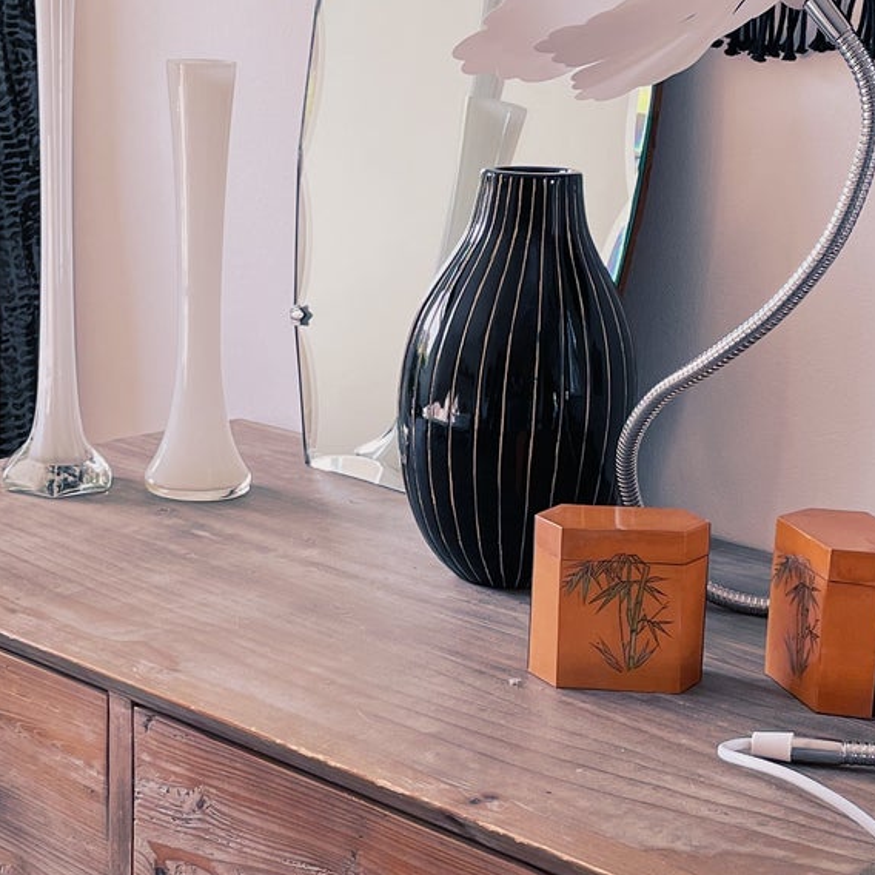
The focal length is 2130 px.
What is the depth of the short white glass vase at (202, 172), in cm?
145.1
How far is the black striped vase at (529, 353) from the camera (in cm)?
121.6
